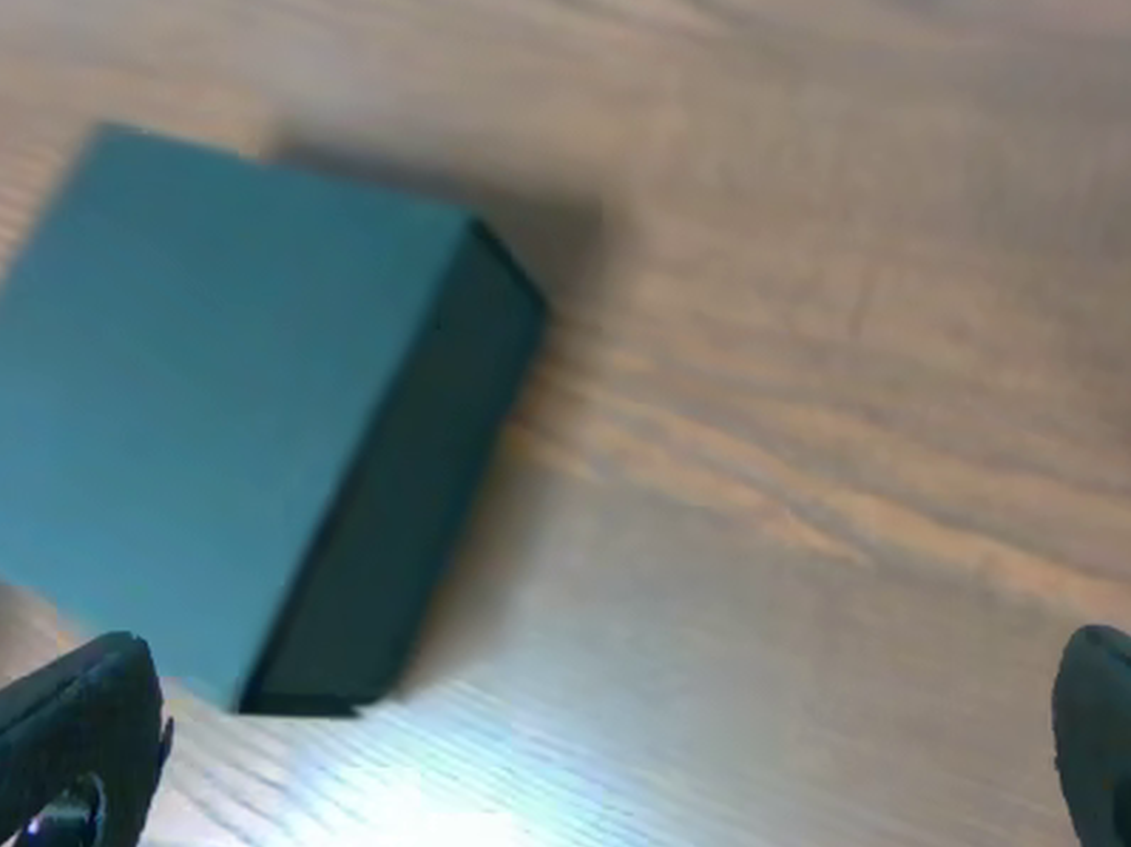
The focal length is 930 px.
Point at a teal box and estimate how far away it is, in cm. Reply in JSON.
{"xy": [194, 444], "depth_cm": 32.2}
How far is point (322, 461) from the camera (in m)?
0.305
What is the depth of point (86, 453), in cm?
33.5
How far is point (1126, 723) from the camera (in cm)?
8.0
